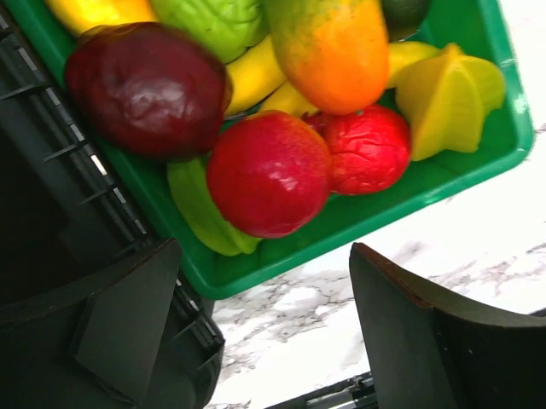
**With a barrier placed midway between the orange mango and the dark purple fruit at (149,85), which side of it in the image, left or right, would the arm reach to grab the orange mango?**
right

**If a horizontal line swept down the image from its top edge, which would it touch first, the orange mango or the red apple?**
the orange mango

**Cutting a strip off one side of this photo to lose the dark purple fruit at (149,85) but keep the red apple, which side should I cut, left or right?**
left

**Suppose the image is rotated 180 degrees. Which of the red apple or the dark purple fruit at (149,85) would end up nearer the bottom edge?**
the dark purple fruit

